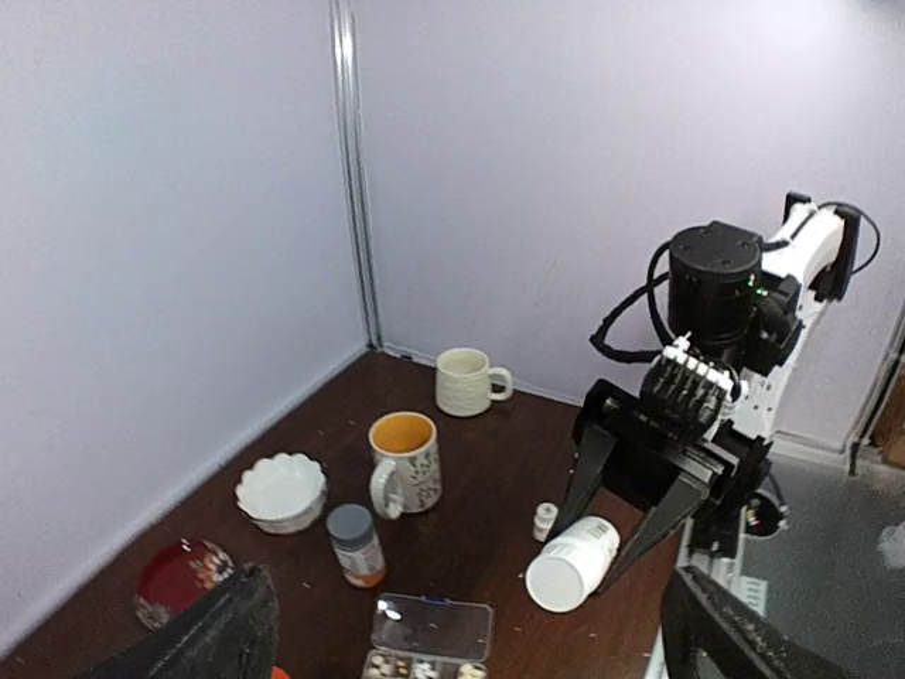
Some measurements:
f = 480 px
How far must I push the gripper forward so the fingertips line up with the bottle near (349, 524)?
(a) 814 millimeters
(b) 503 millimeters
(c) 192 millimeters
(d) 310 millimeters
(d)
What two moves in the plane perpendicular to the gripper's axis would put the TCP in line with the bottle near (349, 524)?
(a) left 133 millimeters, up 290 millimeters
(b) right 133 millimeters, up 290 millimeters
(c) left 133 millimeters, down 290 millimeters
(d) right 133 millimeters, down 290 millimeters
(c)
